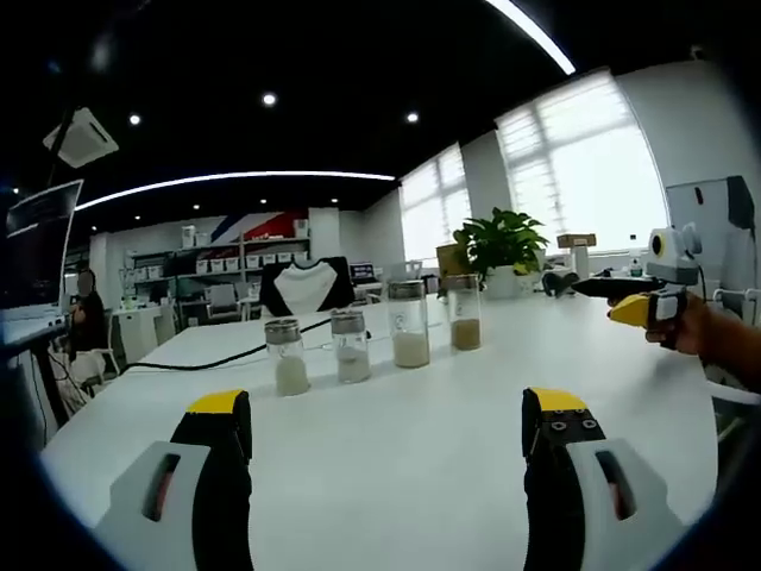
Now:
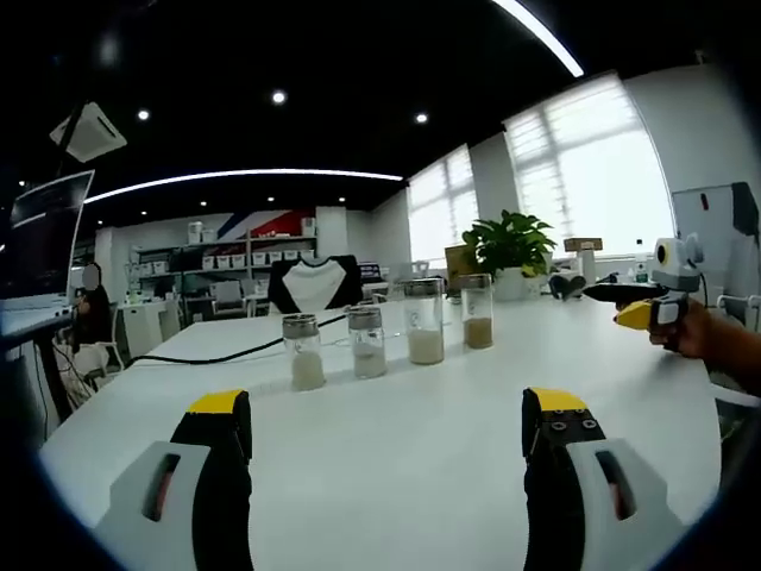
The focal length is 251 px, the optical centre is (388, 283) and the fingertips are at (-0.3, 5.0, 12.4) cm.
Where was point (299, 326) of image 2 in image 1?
[281, 332]
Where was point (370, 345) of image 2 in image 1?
[354, 349]
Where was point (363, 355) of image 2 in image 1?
[346, 359]
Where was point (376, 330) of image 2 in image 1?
[360, 333]
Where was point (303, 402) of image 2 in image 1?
[292, 406]
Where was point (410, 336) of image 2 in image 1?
[395, 339]
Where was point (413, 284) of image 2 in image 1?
[397, 287]
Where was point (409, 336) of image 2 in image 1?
[394, 339]
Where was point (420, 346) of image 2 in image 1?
[405, 349]
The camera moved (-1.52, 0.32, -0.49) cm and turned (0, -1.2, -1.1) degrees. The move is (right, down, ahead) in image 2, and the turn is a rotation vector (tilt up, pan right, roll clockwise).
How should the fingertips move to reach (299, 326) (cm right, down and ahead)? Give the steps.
In image 1: (281, 332)
Lens distortion: too large to triangulate
Estimated depth ~ 27.3 cm
Right of the camera ~ -10.3 cm
Down from the camera ~ 4.9 cm
From the fingertips = (right, down, depth) - fingertips = (-10.3, 4.9, 27.3) - (-0.3, 5.0, 12.4) = (-10.0, -0.1, 14.9) cm
Would closing now pinch that exact spot? no
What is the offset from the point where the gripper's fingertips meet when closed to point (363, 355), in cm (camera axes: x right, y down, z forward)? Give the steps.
In image 1: (346, 359)
Lens distortion: small
Without the rotation = (346, 359) rotated by (0, 1.2, 1.1) degrees = (350, 358)
Parallax in x = 350 - 363 = -13 px
Pixels from centre = 350 - 388 = -38 px
Depth = (focal length * move right - pixels from centre * move ahead) / parallax = (251 * (-1.52) - (-38) * (-0.49)) / (-13) = (-381.52 - 18.62) / (-13) = -400.14 / (-13) = 30.8 cm
Right of the camera ~ -3.2 cm
Down from the camera ~ 9.0 cm
From the fingertips = (right, down, depth) - fingertips = (-3.2, 9.0, 30.8) - (-0.3, 5.0, 12.4) = (-2.9, 4.0, 18.4) cm
Would closing now pinch that exact spot? no
